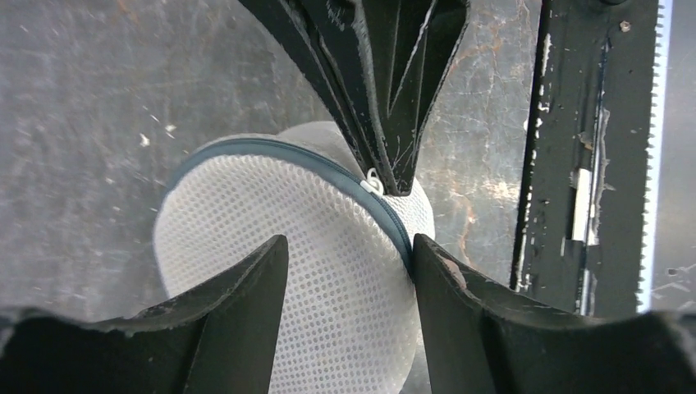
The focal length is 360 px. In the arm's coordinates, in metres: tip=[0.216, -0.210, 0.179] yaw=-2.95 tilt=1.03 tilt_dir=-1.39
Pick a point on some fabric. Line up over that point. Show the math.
Fabric: at (247, 197)
Where the gripper would land: (348, 242)
Offset right in the image ≈ -0.047 m
Offset up in the image ≈ 0.022 m
Image right, in the arm's axes = (cos(yaw), sin(yaw)) = (cos(-2.95), sin(-2.95)) = (-0.982, -0.190)
Image up, in the arm's axes = (-sin(yaw), cos(yaw)) = (0.190, -0.982)
Move = offset right × image right + offset up × image up = -0.047 × (-0.982, -0.190) + 0.022 × (0.190, -0.982) = (0.050, -0.013) m
Target = tip + move = (0.216, -0.210) + (0.050, -0.013) = (0.266, -0.223) m
Distance to move = √(0.050² + (-0.013)²) = 0.052 m
Lined up already (within 0.02 m)? 0.052 ≥ 0.02, so no
